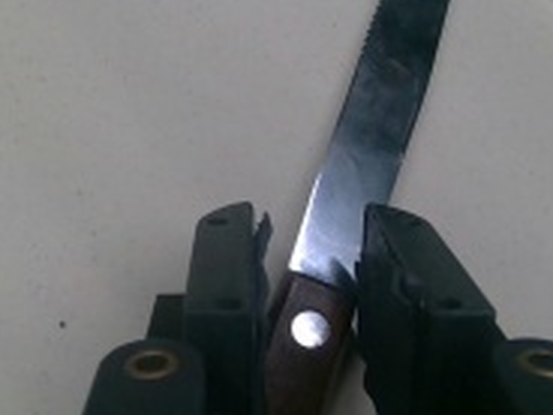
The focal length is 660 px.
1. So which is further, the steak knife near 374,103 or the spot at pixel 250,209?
The steak knife near 374,103, it's more distant.
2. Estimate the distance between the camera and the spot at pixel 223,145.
The camera is 126 millimetres from the spot at pixel 223,145.
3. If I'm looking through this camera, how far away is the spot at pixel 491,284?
123 millimetres from the camera.
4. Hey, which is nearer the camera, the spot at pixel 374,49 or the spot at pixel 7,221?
Closer: the spot at pixel 7,221
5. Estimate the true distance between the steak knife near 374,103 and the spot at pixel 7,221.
That's roughly 74 millimetres.
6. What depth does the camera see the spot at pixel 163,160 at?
The spot at pixel 163,160 sits about 123 millimetres away.
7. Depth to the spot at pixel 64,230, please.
Estimated at 114 millimetres.
